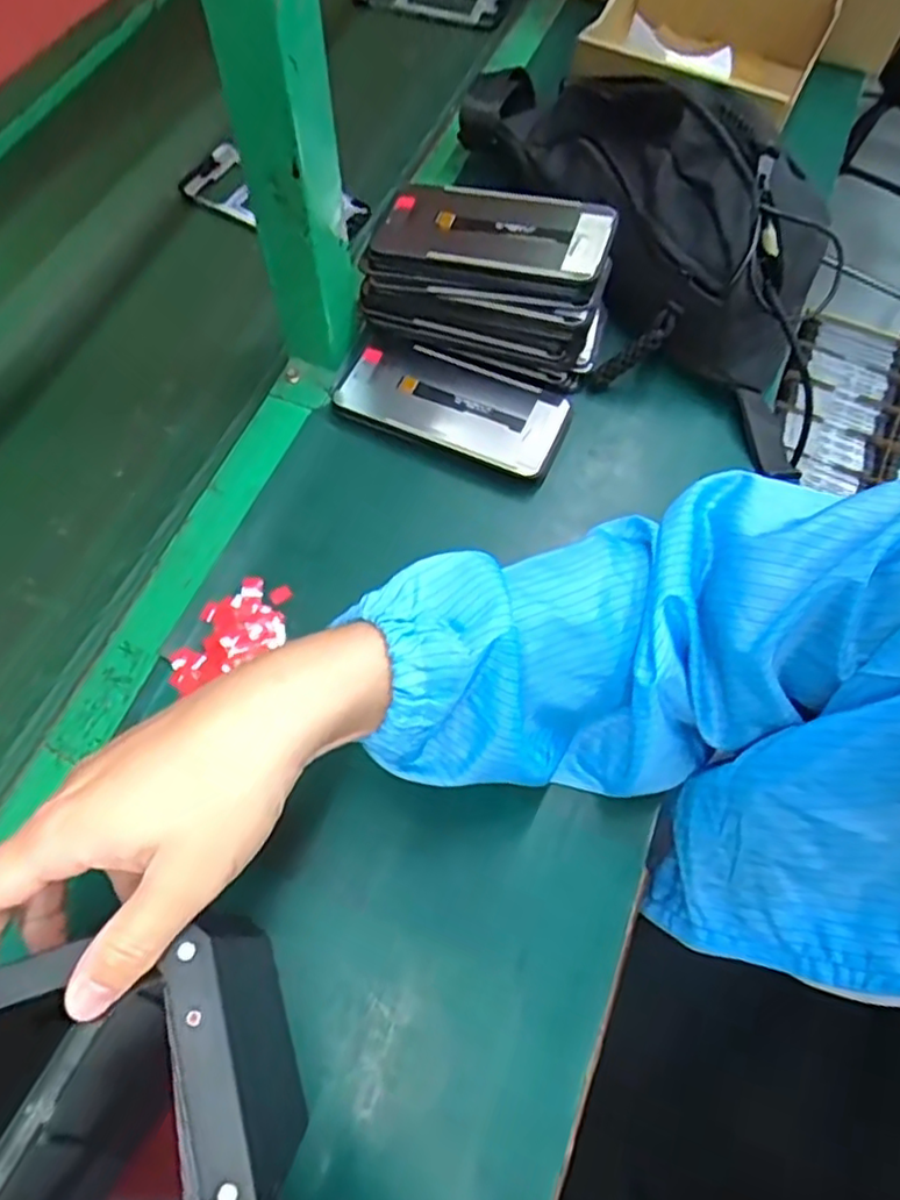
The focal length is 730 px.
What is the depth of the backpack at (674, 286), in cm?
53.5
